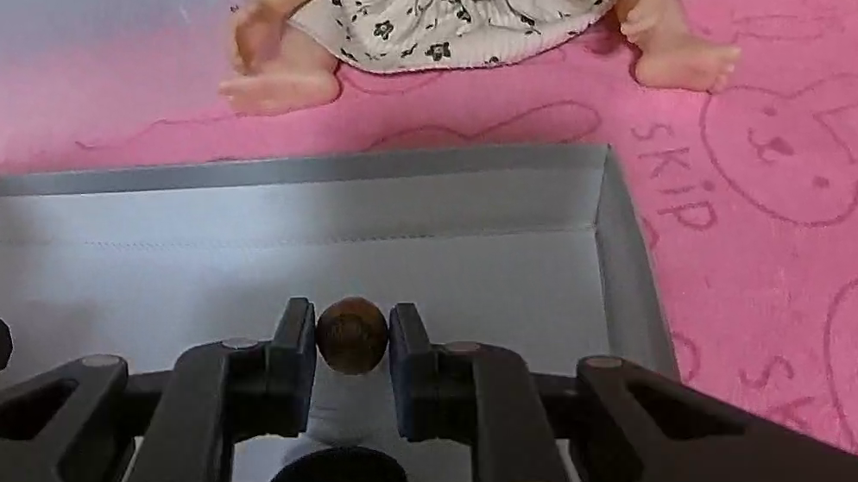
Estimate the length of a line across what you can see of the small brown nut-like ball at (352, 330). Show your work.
Real size: about 1.8 cm
Edges: (352, 297), (352, 375)
Size in pixels = 375 - 297 = 78 px
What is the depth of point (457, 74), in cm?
27.2
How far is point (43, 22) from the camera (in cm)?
30.0
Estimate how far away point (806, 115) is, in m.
0.211
